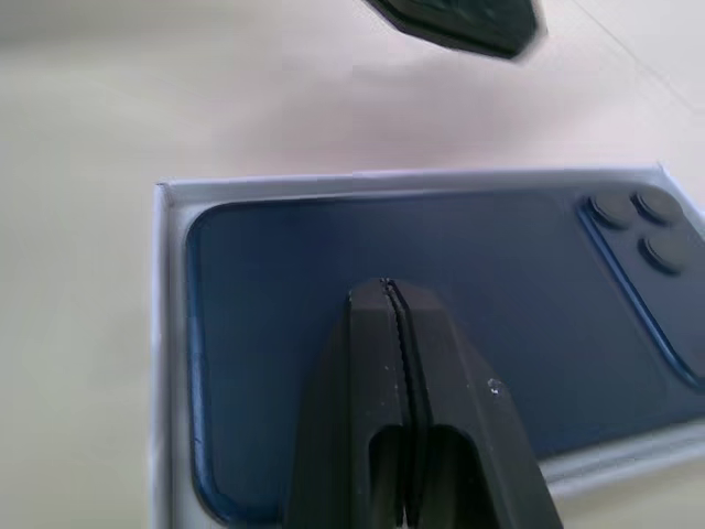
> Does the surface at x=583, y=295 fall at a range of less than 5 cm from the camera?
No
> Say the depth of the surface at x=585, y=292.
11.7 cm
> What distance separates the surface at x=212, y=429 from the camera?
8.0 cm
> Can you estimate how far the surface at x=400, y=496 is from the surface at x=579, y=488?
5.8 cm
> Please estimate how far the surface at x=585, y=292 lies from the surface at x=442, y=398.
7.7 cm
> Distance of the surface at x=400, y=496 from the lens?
6.1 cm
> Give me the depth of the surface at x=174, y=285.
9.8 cm
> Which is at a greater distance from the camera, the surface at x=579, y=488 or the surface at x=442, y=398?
The surface at x=579, y=488
